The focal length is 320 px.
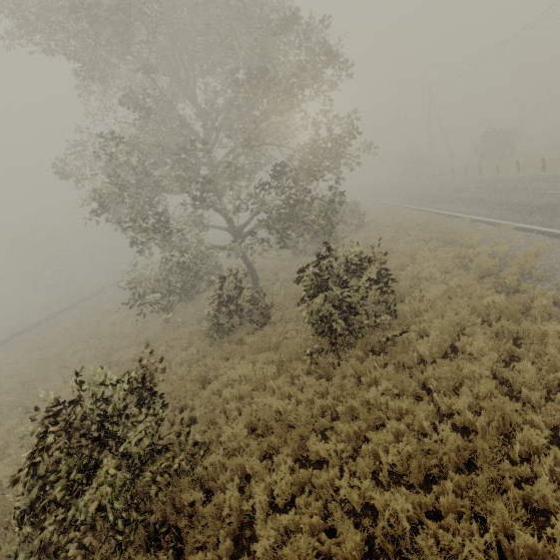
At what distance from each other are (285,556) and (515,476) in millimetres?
3608

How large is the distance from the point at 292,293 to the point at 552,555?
464 inches

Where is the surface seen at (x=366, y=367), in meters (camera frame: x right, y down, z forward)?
(2.12, 2.16, 8.10)

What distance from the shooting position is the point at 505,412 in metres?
5.60

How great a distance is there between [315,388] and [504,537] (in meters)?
4.50

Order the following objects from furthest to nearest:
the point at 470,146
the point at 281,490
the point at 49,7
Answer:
the point at 470,146
the point at 49,7
the point at 281,490

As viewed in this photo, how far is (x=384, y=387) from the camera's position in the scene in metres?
7.14

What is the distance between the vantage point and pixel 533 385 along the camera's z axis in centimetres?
621

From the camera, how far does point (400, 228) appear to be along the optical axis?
19.3 m

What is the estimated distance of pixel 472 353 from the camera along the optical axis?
23.6ft

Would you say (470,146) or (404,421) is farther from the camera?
(470,146)

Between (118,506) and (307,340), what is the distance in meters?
7.45

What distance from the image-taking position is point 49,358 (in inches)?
715

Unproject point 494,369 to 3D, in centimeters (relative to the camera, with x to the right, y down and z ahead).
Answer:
(451, 187, 699)

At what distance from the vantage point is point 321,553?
189 inches

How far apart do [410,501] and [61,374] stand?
16.9 meters

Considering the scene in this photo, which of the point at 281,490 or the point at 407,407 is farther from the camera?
the point at 407,407

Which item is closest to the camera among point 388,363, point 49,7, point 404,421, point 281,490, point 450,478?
point 450,478

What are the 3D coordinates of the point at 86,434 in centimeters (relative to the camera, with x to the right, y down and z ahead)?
(-293, 233, 483)

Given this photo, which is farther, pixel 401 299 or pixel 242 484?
pixel 401 299

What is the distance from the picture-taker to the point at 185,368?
1151cm
